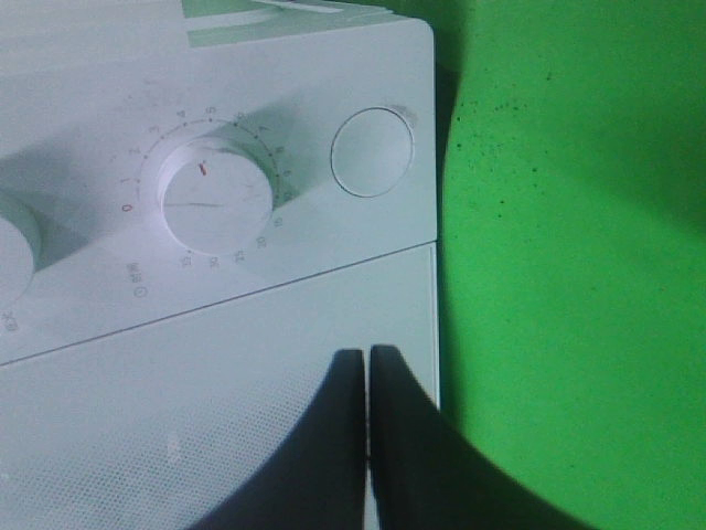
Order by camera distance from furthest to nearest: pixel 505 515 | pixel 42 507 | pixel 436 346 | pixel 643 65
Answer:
pixel 436 346, pixel 42 507, pixel 643 65, pixel 505 515

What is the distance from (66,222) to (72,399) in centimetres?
7.5

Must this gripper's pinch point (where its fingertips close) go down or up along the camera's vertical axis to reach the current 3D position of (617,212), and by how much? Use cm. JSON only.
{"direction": "up", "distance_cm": 4.1}

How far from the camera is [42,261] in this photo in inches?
7.47

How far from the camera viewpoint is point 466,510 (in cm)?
6.4

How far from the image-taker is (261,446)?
0.264 metres

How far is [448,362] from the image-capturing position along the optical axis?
28.0cm

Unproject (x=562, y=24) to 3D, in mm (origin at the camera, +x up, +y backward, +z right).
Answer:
(68, -172, 65)

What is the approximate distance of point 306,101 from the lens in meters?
0.201

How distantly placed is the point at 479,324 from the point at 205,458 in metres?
0.139

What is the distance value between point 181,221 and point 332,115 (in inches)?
2.66

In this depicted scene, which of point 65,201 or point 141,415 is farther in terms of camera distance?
point 141,415

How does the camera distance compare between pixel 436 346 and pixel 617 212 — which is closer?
pixel 617 212

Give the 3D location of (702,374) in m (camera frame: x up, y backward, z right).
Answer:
(-0.036, -0.153, 0.095)

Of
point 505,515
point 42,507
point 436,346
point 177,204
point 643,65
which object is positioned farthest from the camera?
point 436,346

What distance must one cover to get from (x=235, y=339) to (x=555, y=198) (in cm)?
13.8

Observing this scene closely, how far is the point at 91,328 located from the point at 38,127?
0.076 metres

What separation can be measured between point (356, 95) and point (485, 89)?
0.049 meters

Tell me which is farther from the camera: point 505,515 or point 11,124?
point 11,124

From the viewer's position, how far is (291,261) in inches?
8.89

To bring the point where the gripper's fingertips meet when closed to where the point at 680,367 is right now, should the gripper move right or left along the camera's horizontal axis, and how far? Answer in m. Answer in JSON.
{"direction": "right", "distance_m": 0.093}

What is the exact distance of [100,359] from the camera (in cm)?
21.4

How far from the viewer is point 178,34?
0.209 metres

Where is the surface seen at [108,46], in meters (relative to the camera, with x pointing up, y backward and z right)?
(0.067, -0.190, -0.083)

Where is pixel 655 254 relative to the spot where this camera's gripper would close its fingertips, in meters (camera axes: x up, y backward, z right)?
(0.028, -0.039, 0.086)

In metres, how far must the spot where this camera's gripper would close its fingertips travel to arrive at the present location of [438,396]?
0.184

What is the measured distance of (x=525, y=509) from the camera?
65 millimetres
